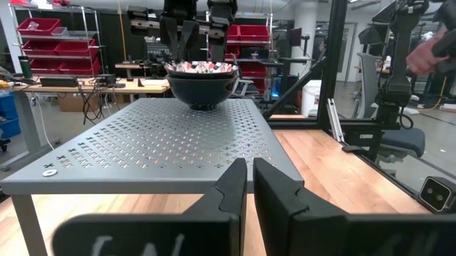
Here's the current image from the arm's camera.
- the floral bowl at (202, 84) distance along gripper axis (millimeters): 242
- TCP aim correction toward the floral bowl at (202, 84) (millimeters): 51 left, 4 up
